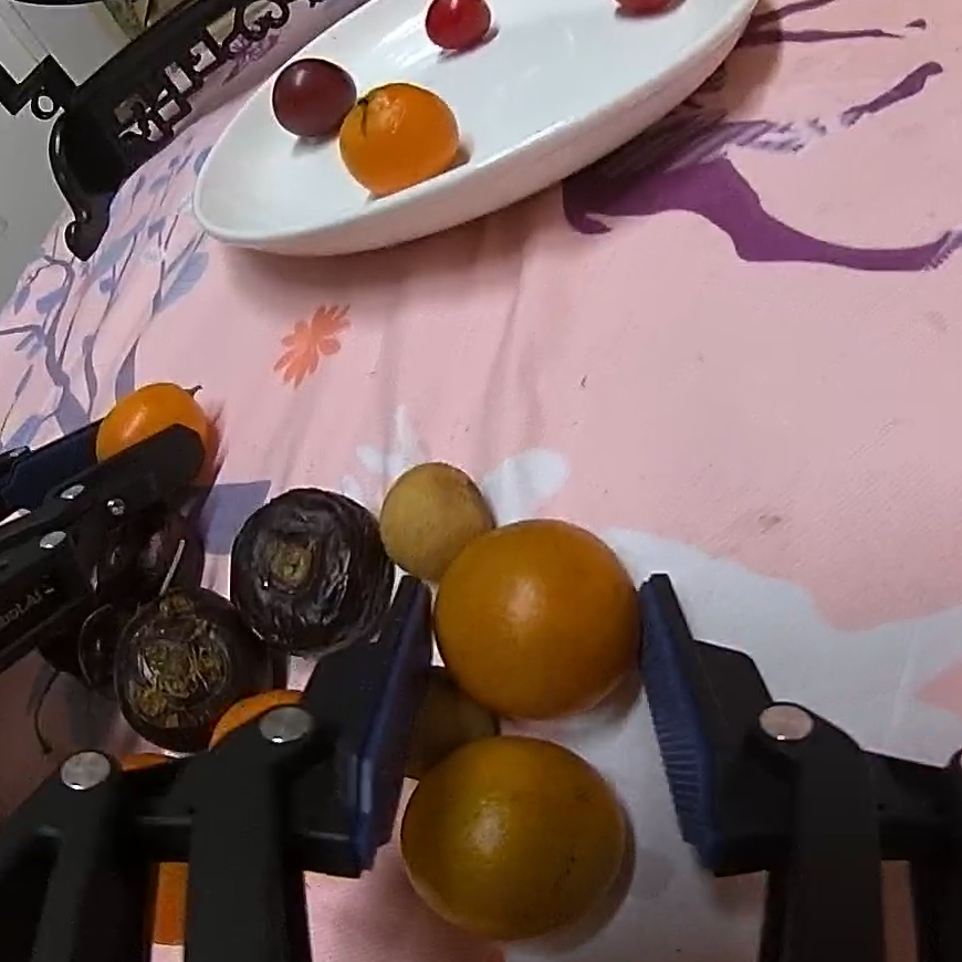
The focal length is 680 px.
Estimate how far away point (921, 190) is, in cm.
15.5
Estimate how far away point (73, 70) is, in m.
1.03
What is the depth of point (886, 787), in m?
0.07
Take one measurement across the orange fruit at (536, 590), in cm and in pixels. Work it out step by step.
Actual size ≈ 3.4 cm
Endpoints: (536, 520), (536, 718)
Apparent size = 718 - 520 = 198 px
